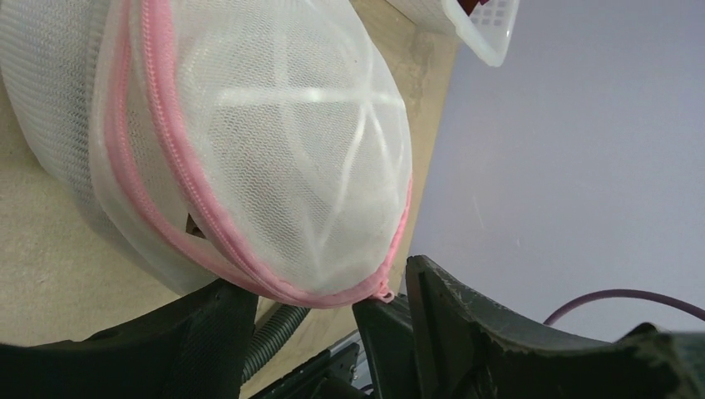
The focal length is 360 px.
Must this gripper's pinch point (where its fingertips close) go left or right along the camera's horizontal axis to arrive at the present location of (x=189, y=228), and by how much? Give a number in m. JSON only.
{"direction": "left", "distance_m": 0.038}

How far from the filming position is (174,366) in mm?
76

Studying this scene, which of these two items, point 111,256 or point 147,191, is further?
point 111,256

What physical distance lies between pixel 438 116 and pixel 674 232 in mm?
373

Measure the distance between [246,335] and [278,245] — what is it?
4.2 cm

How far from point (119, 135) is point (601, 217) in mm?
616

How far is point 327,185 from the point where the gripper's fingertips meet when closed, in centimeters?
4.3

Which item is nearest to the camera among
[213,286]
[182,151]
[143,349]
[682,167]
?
[143,349]

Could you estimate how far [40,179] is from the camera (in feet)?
0.520

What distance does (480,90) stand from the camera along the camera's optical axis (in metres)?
0.606

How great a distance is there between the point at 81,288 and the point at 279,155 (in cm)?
15.8

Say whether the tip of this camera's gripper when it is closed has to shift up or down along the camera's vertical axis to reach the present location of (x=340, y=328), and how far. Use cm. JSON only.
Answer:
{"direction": "down", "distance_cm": 14.3}

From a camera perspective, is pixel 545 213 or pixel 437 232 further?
pixel 437 232

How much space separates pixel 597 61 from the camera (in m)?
0.530

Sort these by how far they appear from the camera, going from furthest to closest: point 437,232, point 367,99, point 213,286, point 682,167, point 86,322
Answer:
1. point 437,232
2. point 682,167
3. point 86,322
4. point 367,99
5. point 213,286

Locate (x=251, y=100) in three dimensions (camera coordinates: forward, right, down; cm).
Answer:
(9.8, -2.9, -2.8)

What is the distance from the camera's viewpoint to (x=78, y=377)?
0.165ft

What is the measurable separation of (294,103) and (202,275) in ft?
0.206

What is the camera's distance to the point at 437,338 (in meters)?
0.112

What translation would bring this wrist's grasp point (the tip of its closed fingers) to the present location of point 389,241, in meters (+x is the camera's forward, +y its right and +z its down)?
(0.013, 0.022, -0.008)

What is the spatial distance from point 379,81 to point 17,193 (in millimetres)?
163

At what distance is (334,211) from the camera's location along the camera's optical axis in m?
0.122

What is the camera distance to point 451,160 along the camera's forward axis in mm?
632

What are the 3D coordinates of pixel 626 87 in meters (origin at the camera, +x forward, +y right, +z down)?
(0.514, 0.391, -0.168)

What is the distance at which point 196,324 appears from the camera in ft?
0.285

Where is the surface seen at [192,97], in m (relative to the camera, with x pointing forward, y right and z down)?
(0.087, -0.040, -0.026)

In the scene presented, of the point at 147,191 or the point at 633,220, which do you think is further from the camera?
the point at 633,220
